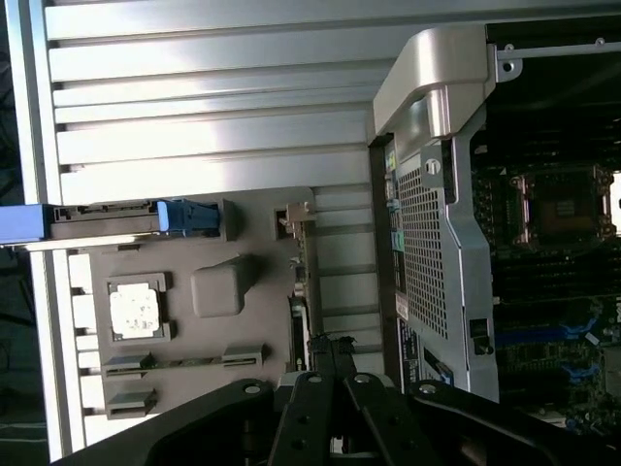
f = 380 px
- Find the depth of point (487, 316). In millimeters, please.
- about 205 mm
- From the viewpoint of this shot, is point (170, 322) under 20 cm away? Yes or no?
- no
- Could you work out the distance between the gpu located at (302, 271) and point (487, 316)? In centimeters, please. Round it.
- about 14 cm
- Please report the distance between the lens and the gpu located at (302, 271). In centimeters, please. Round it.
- about 30 cm
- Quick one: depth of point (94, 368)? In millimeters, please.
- about 376 mm
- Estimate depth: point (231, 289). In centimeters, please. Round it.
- about 22 cm
